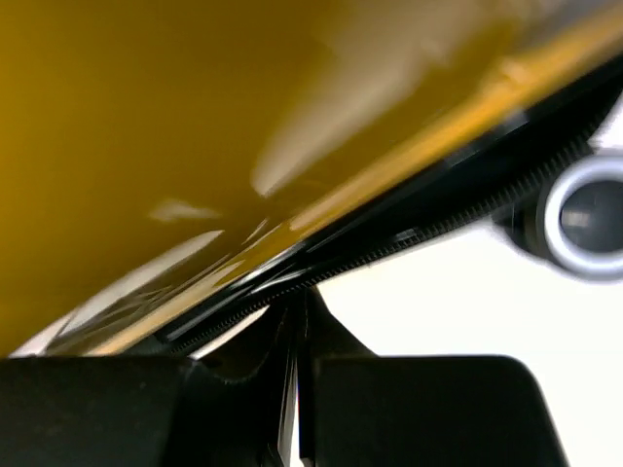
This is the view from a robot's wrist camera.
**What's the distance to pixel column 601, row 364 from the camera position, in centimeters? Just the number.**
20.6

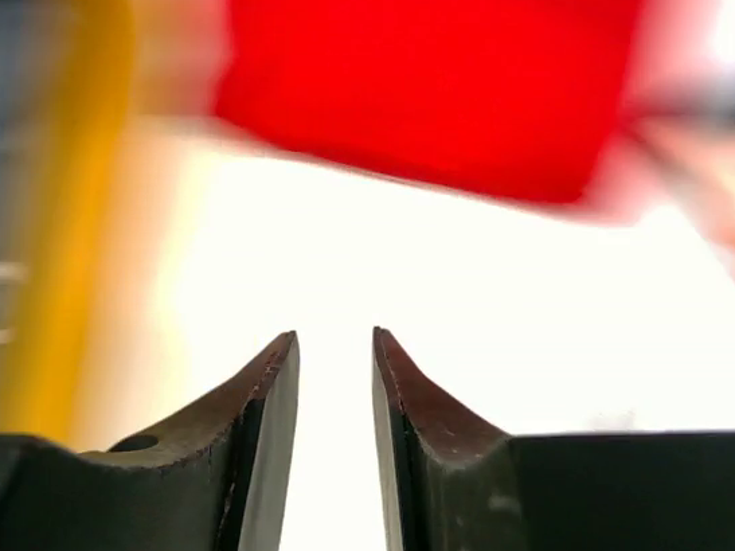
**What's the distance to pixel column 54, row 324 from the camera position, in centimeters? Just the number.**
31.1

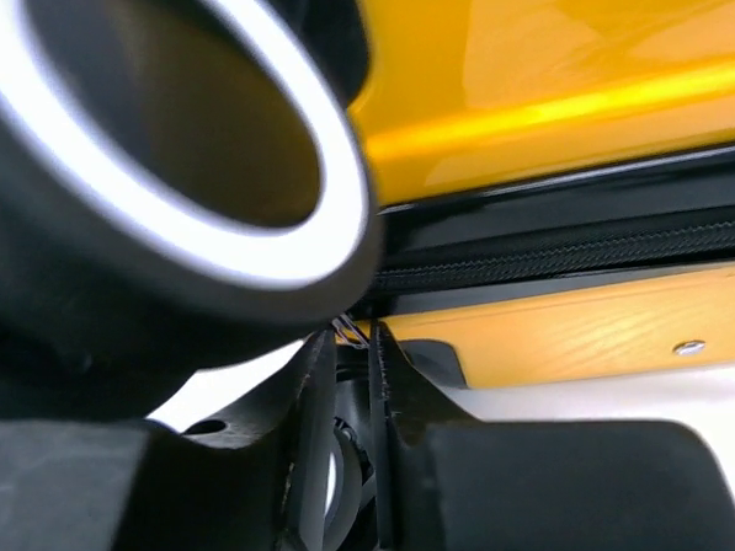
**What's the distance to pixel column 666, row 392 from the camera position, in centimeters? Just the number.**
19.3

